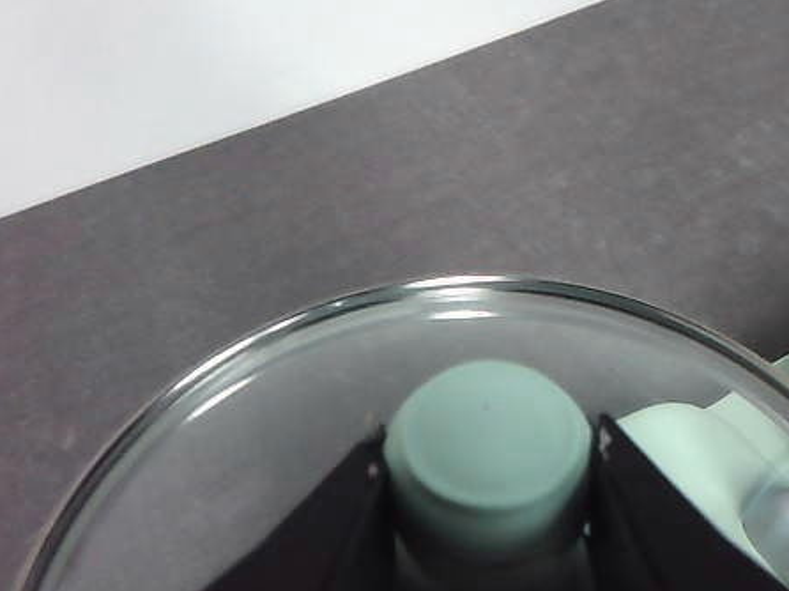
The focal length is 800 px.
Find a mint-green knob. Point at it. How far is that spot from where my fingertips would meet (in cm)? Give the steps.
Where the fingertips would meet: pixel (497, 448), depth ≈ 12.3 cm
Mint-green knob: pixel (487, 445), depth ≈ 10.8 cm
Ahead = object depth - fingertip depth = 10.8 - 12.3 = -1.5 cm
Right of the fingertips ≈ -0.2 cm
Down from the fingertips ≈ -0.4 cm
Distance = sqrt(ahead^2 + right^2 + down^2) = sqrt((-1.5)^2 + (-0.2)^2 + (-0.4)^2) = 1.6 cm
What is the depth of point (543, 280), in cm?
19.1
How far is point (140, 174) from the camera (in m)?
0.569
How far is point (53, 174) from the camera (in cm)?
54.4
